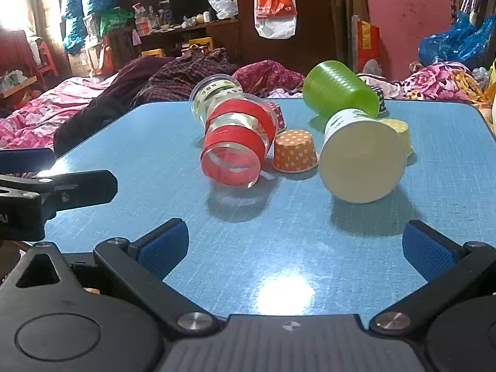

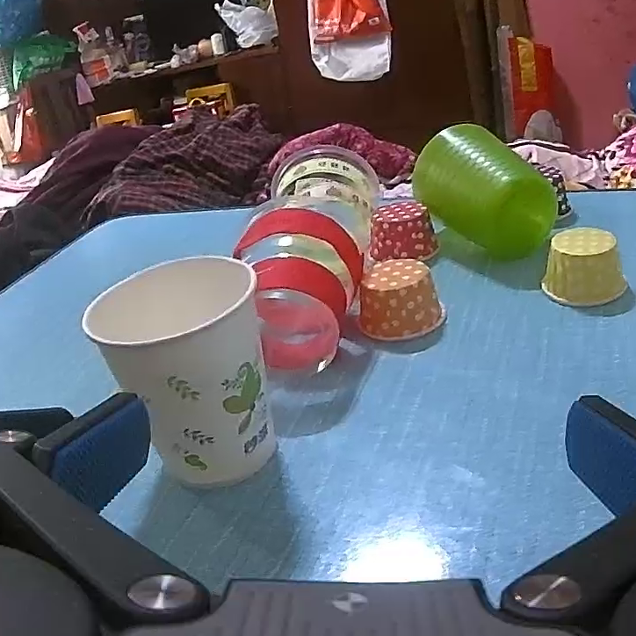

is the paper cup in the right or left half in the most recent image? Left
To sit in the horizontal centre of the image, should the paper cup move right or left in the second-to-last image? Left
